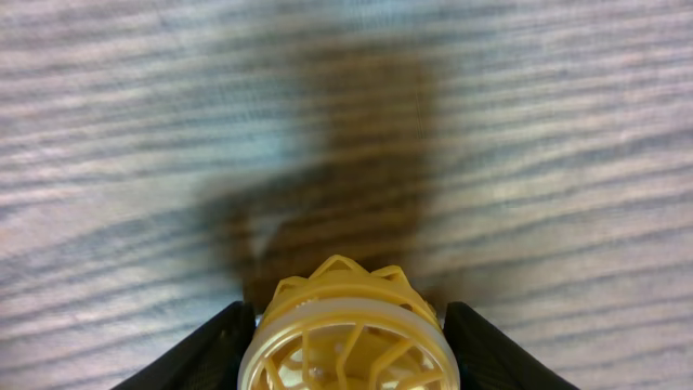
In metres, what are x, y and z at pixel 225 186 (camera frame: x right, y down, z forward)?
(-0.030, -0.002, 0.089)

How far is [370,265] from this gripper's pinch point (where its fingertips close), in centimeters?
1.7

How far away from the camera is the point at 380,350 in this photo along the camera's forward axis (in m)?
0.075

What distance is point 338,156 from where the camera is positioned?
0.087 m

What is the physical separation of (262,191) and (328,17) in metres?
0.044

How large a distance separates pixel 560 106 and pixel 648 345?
8.1cm

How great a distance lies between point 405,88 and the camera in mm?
82

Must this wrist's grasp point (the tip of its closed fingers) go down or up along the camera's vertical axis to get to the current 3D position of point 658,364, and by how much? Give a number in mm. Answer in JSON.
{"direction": "down", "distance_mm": 18}

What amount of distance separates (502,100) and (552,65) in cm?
1.3

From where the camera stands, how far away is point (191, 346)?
2.66 inches

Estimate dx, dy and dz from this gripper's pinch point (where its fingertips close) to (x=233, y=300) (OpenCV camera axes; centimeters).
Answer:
(-3.1, -0.5, 0.4)

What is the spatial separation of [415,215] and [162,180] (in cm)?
6.5

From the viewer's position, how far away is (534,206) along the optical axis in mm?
92

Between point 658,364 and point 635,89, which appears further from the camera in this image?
point 658,364

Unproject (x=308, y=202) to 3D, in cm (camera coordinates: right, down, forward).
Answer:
(-0.9, 0.2, 9.1)

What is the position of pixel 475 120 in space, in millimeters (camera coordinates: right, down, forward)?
(32, -18, 85)

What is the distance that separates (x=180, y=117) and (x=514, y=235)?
0.091 m

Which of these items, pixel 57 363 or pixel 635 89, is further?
pixel 57 363

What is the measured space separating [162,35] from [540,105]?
89 millimetres

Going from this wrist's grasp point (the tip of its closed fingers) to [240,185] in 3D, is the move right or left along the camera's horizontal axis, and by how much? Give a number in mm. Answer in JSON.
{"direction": "left", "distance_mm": 26}

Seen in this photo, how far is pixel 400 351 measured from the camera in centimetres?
7.4

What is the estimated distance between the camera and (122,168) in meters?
0.087

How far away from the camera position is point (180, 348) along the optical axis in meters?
0.067

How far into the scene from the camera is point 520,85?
3.25 inches
